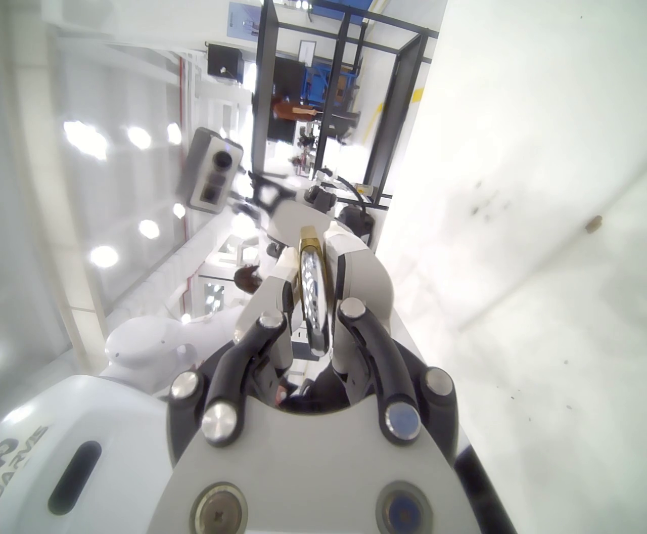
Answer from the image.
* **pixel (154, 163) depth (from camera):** 170.6 in
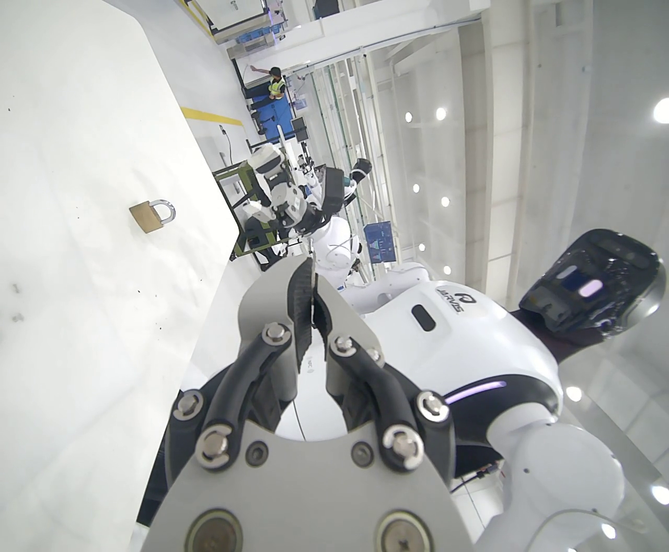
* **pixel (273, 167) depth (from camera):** 16.0 in
